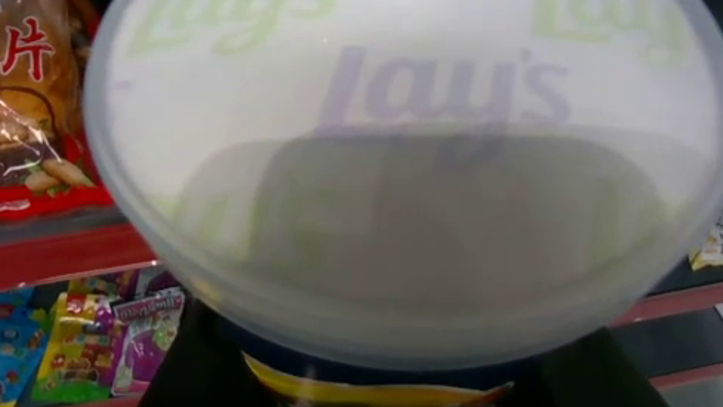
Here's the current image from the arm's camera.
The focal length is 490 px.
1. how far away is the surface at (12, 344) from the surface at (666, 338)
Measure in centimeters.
It comes to 131.2 centimeters.
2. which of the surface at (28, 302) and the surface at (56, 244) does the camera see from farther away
the surface at (28, 302)
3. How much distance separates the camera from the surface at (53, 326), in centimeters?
Depth: 71.4 centimeters.
